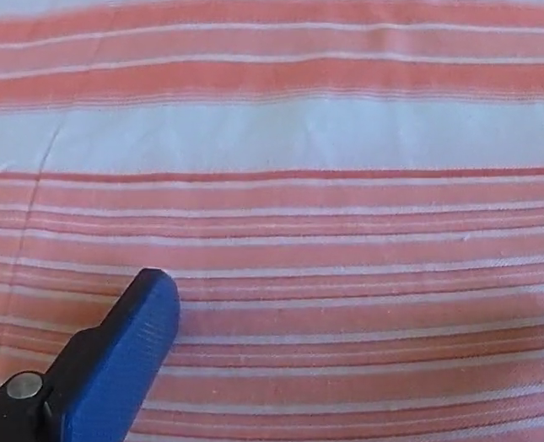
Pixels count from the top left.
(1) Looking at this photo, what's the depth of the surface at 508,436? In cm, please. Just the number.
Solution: 9.9
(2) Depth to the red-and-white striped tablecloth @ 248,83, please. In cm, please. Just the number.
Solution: 15.6
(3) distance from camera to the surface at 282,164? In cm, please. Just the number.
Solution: 14.0
